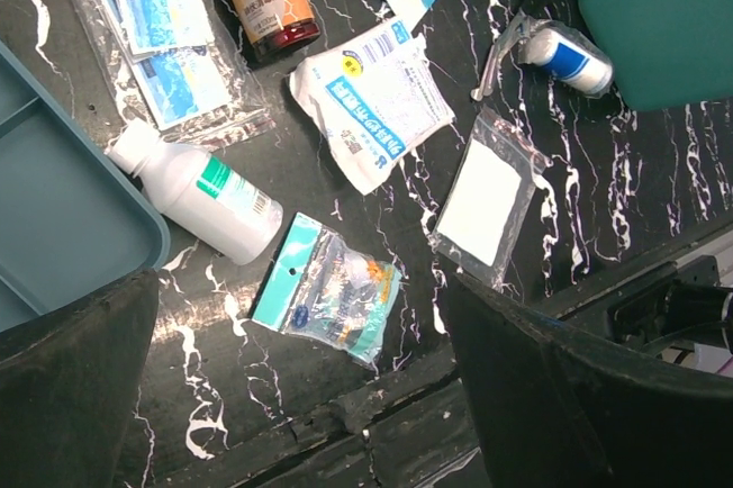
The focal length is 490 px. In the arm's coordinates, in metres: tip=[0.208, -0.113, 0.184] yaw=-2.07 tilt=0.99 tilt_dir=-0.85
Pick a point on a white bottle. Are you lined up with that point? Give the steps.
White bottle: pixel (198, 198)
Where the gripper would land if lowered straight down: (177, 258)
Gap right in the image ~ 0.002 m
Gap up in the image ~ 0.034 m
Image right, in the arm's axes = (cos(yaw), sin(yaw)) = (cos(-2.07), sin(-2.07)) = (-0.479, -0.878)
Image up, in the arm's axes = (-sin(yaw), cos(yaw)) = (0.878, -0.479)
Move = gap right * image right + gap up * image up = 0.002 * (-0.479, -0.878) + 0.034 * (0.878, -0.479) = (0.029, -0.018) m
Target = tip + move = (0.208, -0.113) + (0.029, -0.018) = (0.237, -0.131) m
Length of the move = sqrt(0.029**2 + (-0.018)**2) = 0.034 m
Lined up (within 0.02 m)? 0.034 >= 0.02, so no
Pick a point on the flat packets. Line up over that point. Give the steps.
Flat packets: pixel (373, 100)
Where the gripper would land if lowered straight down: (177, 258)
Gap right in the image ~ 0.132 m
Gap up in the image ~ 0.109 m
Image right, in the arm's axes = (cos(yaw), sin(yaw)) = (cos(-2.07), sin(-2.07)) = (-0.479, -0.878)
Image up, in the arm's axes = (-sin(yaw), cos(yaw)) = (0.878, -0.479)
Move = gap right * image right + gap up * image up = 0.132 * (-0.479, -0.878) + 0.109 * (0.878, -0.479) = (0.032, -0.168) m
Target = tip + move = (0.208, -0.113) + (0.032, -0.168) = (0.240, -0.281) m
Length of the move = sqrt(0.032**2 + (-0.168)**2) = 0.171 m
Already lined up (within 0.02 m)? 0.171 >= 0.02, so no
